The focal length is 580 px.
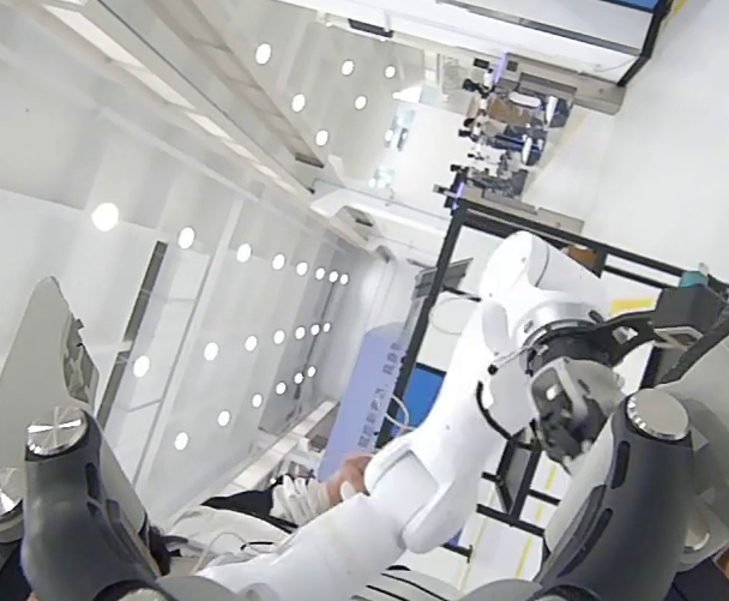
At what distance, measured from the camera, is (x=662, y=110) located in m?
3.451

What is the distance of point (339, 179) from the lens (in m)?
5.690

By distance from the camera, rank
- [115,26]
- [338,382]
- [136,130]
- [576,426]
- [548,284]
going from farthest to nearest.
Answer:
[338,382] → [136,130] → [115,26] → [548,284] → [576,426]

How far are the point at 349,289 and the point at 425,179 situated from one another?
144.6cm

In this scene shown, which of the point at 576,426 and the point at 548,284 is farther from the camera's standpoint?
the point at 548,284

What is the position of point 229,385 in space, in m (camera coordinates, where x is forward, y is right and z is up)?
(5.948, -1.408, -0.848)

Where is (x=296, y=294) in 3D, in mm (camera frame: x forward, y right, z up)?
(6122, -777, 62)

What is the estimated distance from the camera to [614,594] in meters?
0.067

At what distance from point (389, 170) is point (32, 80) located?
2.936m

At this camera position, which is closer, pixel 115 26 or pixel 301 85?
pixel 115 26

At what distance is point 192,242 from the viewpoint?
5321 millimetres

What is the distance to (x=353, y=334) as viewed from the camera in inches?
233.19

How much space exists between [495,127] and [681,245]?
284.5 centimetres

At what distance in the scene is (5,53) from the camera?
357.2 cm

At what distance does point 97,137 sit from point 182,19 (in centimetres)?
115.3

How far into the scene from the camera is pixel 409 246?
18.655 ft

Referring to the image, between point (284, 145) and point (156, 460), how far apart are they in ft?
10.413

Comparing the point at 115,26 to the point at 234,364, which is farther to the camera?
the point at 234,364

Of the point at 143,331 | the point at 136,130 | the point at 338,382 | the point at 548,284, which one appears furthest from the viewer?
the point at 338,382

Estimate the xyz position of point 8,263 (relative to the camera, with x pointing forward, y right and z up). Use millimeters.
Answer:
(4062, -2516, 258)

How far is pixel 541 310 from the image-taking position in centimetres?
46.3

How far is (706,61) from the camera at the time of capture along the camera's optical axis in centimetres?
292.8

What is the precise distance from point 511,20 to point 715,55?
56.91 inches
